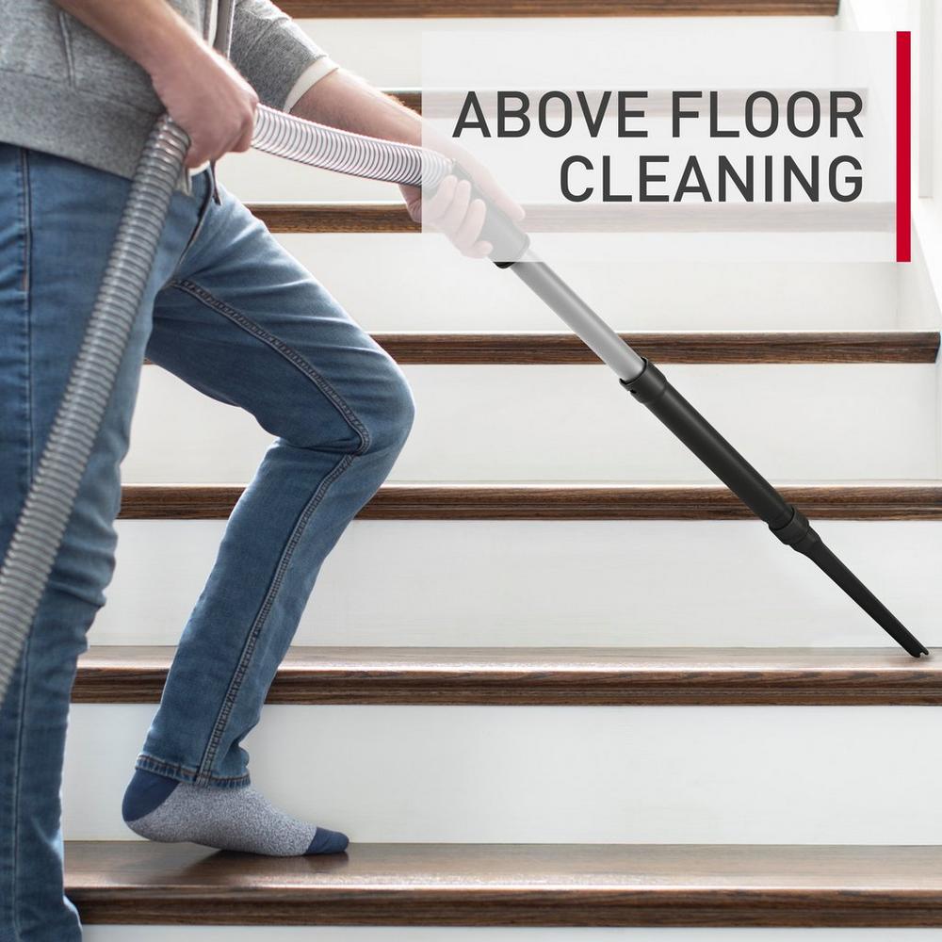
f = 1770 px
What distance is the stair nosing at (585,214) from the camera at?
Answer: Roughly 295.9cm.
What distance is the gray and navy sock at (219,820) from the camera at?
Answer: Roughly 209.5cm.
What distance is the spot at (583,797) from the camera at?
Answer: Roughly 221.4cm.
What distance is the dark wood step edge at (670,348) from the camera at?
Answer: Roughly 265.9cm.
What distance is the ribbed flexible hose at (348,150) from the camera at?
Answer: Roughly 203.1cm.
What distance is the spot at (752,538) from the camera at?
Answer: Roughly 240.1cm.
